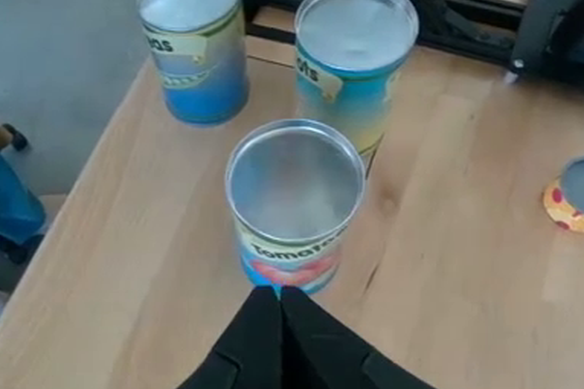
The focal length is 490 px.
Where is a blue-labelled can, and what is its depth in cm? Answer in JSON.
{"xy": [189, 8], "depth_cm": 28.2}
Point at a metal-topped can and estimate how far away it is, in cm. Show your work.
Position in the image: (295, 171)
Edges: (227, 194), (354, 212)
Apparent span = √((354 − 227)² + (212 − 194)²) = 128 px
True span ≈ 6.1 cm
Depth = focal length × true span ÷ apparent span = 490 × 6.1 ÷ 128 = 23.4 cm
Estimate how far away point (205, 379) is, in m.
0.065
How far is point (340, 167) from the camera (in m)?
0.241
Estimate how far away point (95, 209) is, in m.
0.350
